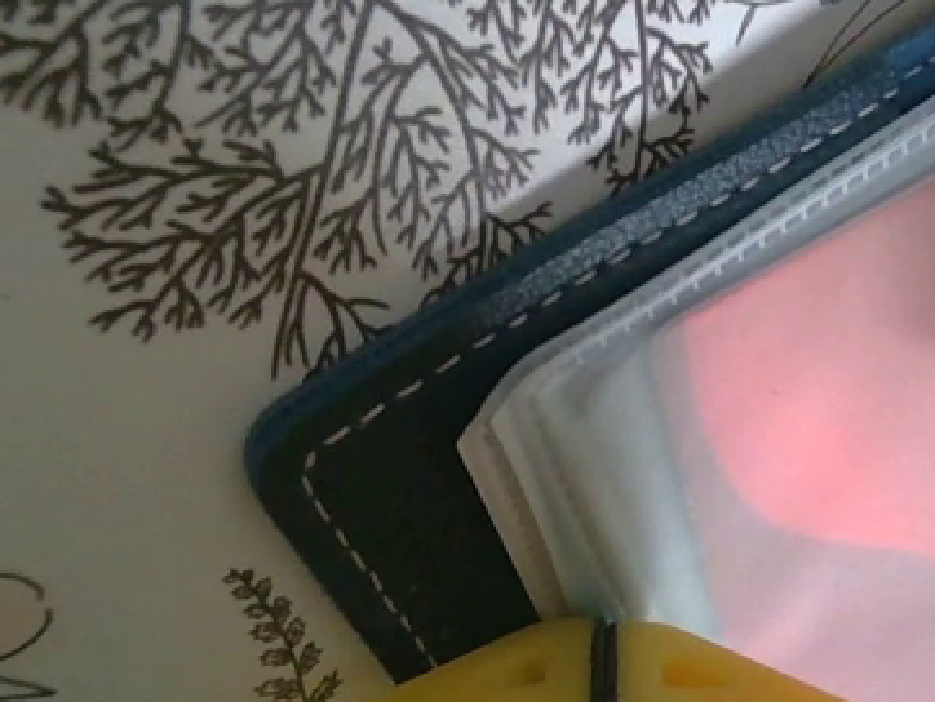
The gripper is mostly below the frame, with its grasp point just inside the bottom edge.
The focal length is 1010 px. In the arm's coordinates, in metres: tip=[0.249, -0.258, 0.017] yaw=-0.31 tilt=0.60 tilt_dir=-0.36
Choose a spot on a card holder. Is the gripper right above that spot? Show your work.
Card holder: pixel (352, 458)
Going straight down, the gripper lands at: (572, 639)
Gap right in the image ≈ -0.020 m
Gap up in the image ≈ 0.032 m
Image right, in the arm's axes = (cos(yaw), sin(yaw)) = (cos(-0.31), sin(-0.31)) = (0.952, -0.305)
Image up, in the arm's axes = (-sin(yaw), cos(yaw)) = (0.305, 0.952)
Move = gap right × image right + gap up × image up = -0.020 × (0.952, -0.305) + 0.032 × (0.305, 0.952) = (-0.009, 0.037) m
New position = tip + move = (0.249, -0.258) + (-0.009, 0.037) = (0.240, -0.221) m
Length of the move = √((-0.009)² + 0.037²) = 0.038 m
Lined up (within 0.02 m)? 0.038 ≥ 0.02, so no
